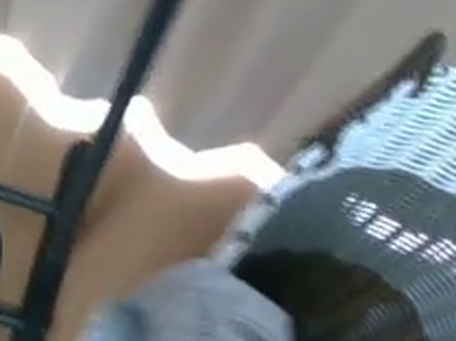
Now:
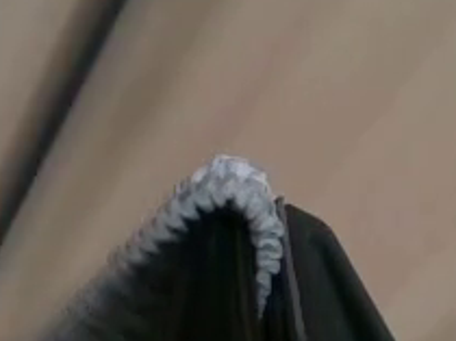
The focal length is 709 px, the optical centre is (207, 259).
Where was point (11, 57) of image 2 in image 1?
out of view
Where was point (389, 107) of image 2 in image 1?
out of view
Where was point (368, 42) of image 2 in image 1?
out of view
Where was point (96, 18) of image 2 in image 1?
out of view
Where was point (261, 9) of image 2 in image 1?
out of view
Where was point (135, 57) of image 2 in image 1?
out of view
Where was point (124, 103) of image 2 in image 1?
out of view
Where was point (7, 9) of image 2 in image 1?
out of view
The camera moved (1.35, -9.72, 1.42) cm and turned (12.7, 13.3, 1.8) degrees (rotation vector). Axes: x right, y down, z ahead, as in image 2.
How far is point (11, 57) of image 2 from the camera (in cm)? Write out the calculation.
Match in image 1: out of view, so can't triangulate
Depth by eye ≈ 61.1 cm
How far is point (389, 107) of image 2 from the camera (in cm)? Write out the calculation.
Match in image 1: out of view, so can't triangulate
Depth by eye ≈ 69.0 cm
